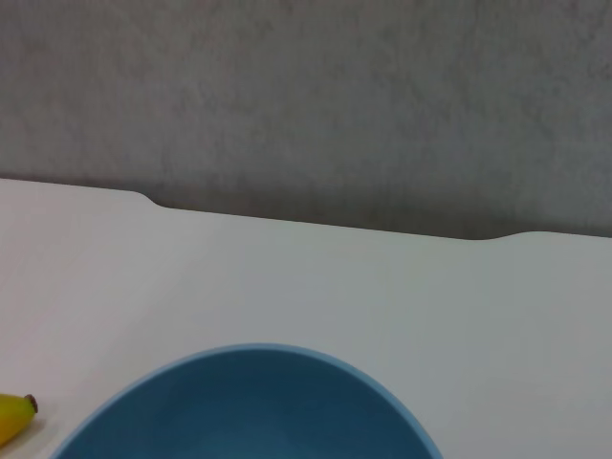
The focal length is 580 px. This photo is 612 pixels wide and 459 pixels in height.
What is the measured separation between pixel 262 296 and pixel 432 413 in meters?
0.172

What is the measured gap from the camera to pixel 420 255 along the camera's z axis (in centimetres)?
50.4

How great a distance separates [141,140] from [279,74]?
0.190m

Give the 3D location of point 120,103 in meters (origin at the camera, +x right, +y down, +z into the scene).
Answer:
(-0.200, -0.132, 0.606)

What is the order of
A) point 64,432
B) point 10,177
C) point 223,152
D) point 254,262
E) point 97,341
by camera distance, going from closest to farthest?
point 64,432 → point 97,341 → point 254,262 → point 223,152 → point 10,177

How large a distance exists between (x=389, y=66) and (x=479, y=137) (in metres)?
0.098

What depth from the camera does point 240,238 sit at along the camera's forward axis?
0.556m

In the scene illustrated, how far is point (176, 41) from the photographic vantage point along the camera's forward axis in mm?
541

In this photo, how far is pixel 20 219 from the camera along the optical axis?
0.629m

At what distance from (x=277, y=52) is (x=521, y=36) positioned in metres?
0.202

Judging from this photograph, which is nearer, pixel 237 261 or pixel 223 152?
pixel 237 261

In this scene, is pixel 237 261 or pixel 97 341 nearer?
pixel 97 341

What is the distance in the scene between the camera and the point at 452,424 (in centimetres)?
35.2

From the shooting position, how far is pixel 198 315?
46.1 cm

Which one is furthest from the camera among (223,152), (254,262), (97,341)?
(223,152)

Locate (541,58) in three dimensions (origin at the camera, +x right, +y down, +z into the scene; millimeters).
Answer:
(175, -132, 447)

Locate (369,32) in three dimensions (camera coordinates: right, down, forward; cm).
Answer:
(4.7, -16.3, 47.6)

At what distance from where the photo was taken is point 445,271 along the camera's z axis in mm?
481

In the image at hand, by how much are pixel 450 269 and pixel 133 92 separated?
1.183ft

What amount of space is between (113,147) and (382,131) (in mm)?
310

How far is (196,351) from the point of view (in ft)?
1.395

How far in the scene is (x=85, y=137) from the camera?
64.9 centimetres

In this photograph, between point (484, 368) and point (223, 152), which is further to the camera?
point (223, 152)
